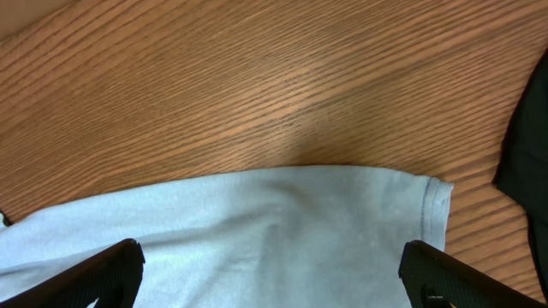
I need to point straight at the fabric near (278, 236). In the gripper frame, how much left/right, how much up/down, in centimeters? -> 0.5 cm right / 8.4 cm down.
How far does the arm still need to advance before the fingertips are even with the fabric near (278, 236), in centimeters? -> 10.5 cm.
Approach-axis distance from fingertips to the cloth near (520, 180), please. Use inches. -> 3.8 in.
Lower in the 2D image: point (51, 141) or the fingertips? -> The fingertips.
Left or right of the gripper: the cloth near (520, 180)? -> Right.
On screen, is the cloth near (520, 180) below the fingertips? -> No.
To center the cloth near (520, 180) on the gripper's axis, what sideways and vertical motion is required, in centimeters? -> 17.4 cm right / 2.7 cm down.
